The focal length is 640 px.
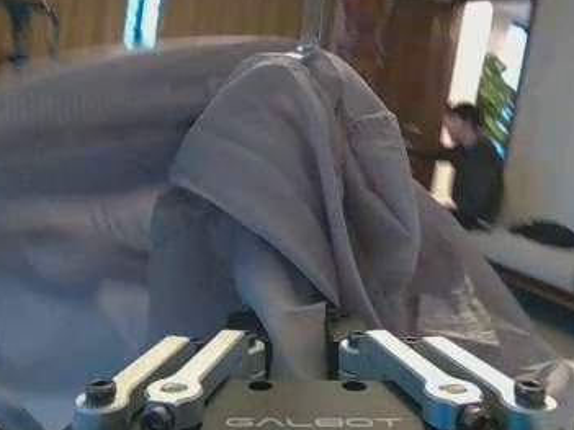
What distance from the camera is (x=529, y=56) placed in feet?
14.95

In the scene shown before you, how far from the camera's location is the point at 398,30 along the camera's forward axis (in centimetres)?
505.9

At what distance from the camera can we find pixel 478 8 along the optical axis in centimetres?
513.3

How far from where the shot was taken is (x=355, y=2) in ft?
3.25

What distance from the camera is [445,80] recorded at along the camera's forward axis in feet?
17.43

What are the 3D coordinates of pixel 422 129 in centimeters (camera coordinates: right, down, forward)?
(111.9, -70.8, 530.8)

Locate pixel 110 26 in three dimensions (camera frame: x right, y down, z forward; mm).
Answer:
(-1373, -1465, 4840)

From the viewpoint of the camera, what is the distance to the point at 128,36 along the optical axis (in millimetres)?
4856

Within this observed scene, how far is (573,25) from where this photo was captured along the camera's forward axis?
425.1 centimetres

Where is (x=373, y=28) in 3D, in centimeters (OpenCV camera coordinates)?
(13.6, -29.4, 99.7)

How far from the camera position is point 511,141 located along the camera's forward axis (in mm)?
4653

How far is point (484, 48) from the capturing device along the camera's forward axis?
5079 millimetres
